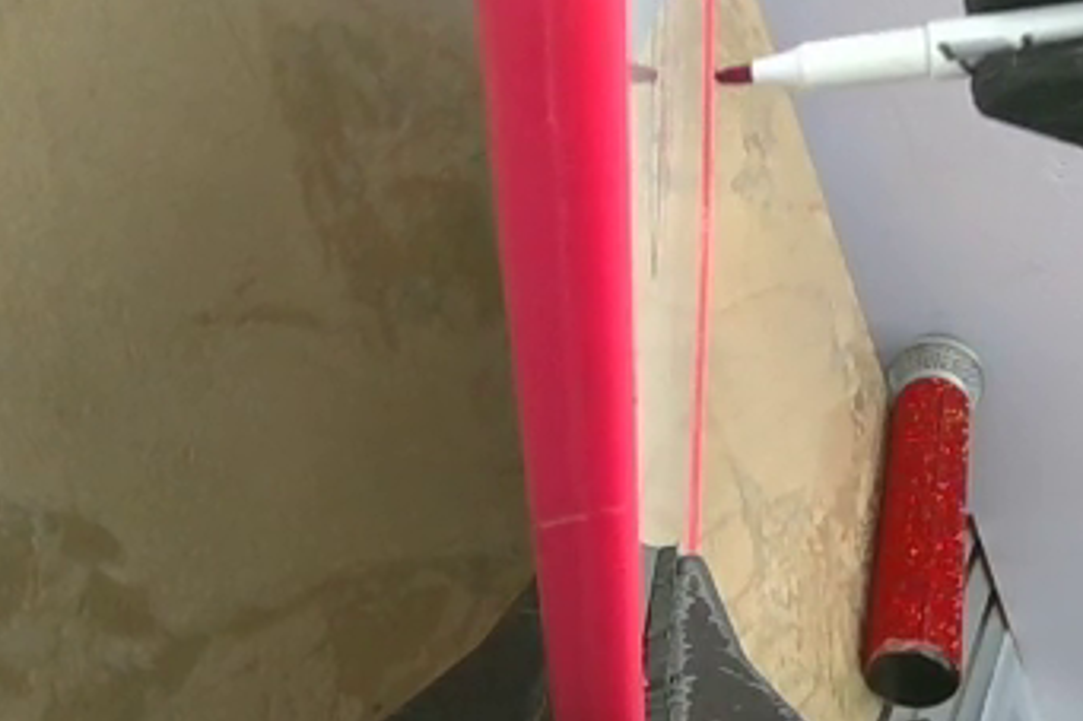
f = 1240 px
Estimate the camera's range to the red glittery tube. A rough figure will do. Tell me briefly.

Depth: 20 inches.

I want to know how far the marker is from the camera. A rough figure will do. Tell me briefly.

8 inches.

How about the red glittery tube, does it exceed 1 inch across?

yes

